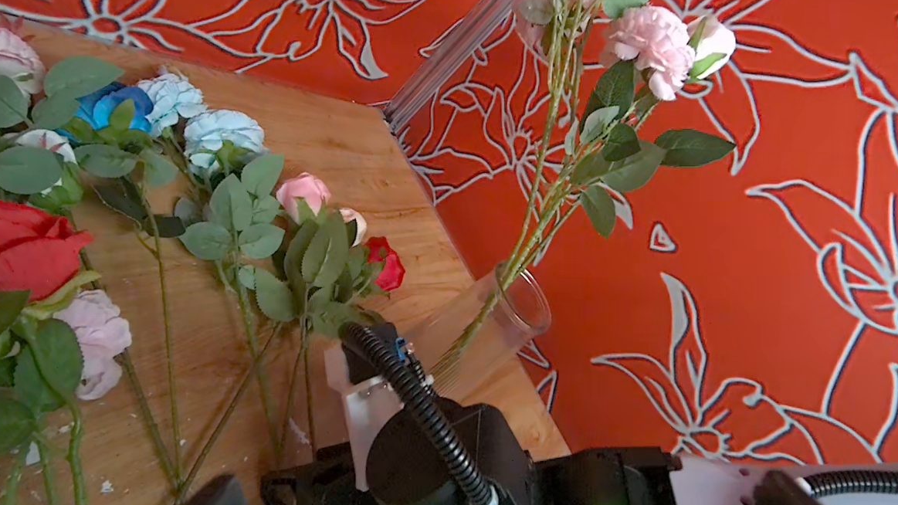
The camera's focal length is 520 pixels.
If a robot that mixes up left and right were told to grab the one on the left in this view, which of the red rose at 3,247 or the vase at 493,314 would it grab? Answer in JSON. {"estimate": "the vase"}
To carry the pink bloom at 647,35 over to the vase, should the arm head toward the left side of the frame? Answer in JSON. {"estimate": "yes"}
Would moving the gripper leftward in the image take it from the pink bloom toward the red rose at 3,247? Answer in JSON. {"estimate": "yes"}
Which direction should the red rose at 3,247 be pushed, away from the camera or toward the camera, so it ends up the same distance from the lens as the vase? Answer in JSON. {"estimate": "away from the camera"}
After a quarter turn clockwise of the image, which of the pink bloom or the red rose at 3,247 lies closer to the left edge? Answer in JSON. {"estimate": "the red rose"}
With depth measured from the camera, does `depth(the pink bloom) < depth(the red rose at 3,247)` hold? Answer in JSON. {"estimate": "no"}
